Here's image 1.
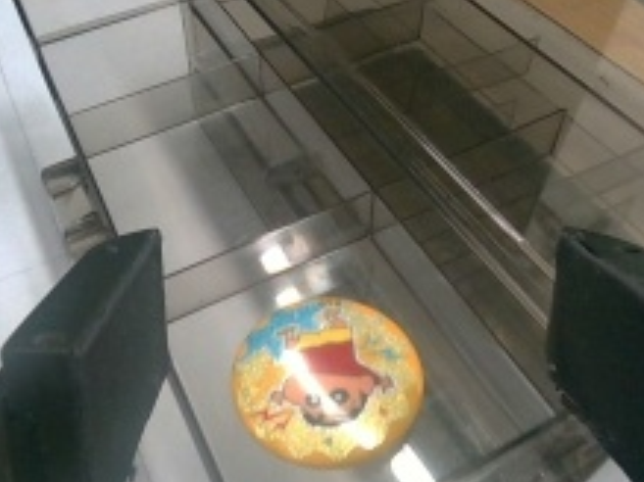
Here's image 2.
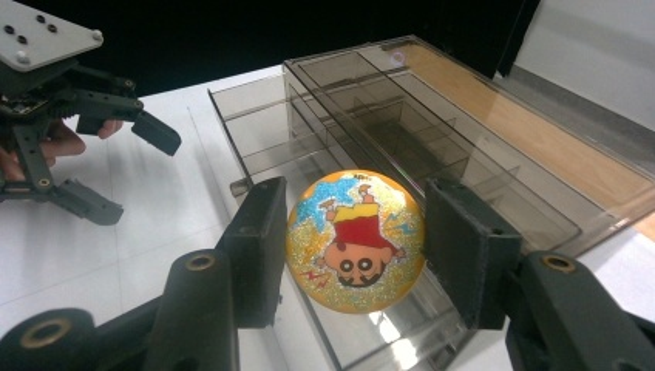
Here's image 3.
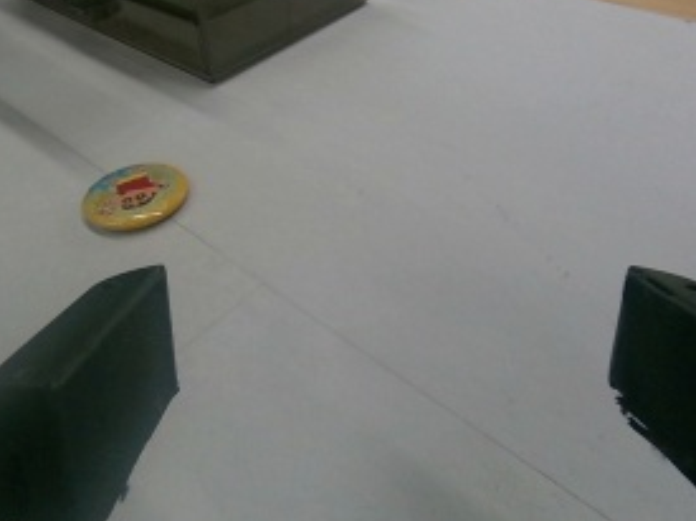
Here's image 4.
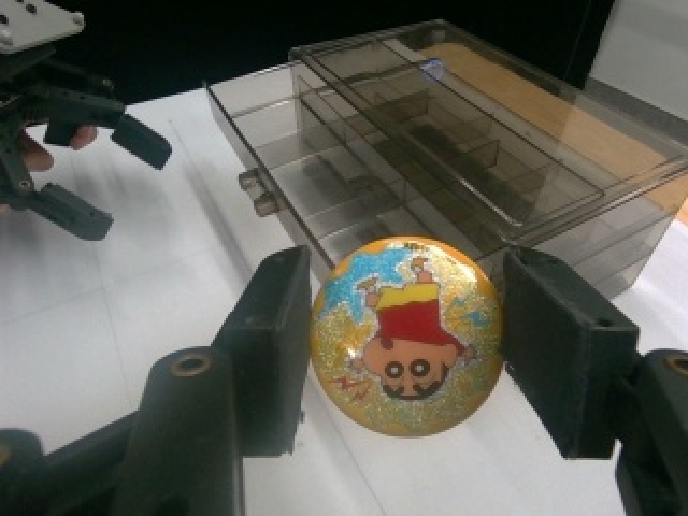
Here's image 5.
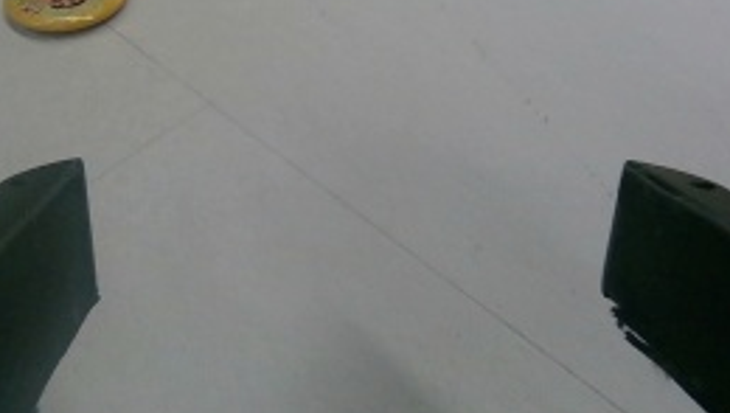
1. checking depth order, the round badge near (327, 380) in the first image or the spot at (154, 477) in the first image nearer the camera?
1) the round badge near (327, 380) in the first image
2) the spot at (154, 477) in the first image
1
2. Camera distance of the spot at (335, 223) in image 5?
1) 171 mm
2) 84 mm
1
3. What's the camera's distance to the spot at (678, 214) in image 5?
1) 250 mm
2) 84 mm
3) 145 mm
2
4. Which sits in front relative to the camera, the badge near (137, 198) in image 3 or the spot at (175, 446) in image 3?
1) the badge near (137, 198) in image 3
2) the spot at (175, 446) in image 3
2
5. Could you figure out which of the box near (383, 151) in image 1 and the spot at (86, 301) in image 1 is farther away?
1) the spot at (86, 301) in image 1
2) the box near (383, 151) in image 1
2
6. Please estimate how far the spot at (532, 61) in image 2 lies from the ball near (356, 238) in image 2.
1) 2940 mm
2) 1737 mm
2
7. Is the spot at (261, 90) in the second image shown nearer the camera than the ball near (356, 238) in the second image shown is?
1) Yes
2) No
2
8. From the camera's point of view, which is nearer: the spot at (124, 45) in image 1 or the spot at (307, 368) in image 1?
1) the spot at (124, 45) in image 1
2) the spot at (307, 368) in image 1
2
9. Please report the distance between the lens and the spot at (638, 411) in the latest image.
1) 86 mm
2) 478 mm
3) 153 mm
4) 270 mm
3
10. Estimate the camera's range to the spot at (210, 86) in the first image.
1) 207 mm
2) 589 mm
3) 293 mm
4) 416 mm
1
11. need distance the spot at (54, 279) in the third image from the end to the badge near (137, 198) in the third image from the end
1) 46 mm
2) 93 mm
1
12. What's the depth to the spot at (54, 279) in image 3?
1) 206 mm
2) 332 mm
1
